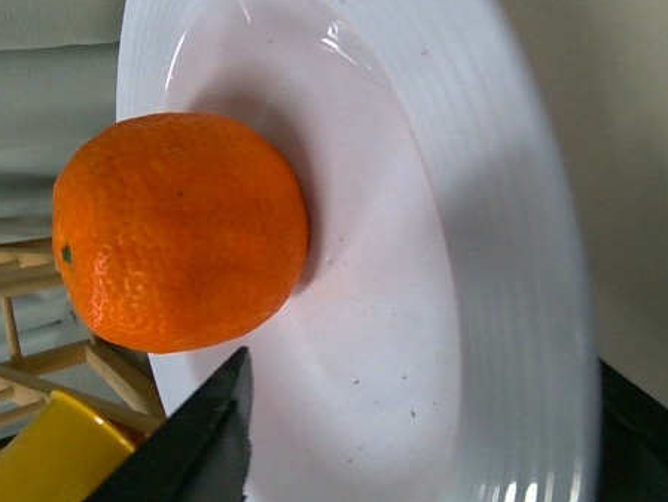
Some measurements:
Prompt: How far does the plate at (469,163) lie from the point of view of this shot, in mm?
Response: Depth: 93 mm.

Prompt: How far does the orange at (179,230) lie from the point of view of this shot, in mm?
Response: Depth: 145 mm.

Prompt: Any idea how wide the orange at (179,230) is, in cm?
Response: Something like 6.7 cm.

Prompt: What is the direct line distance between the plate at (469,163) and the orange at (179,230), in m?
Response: Roughly 0.081 m in a straight line.

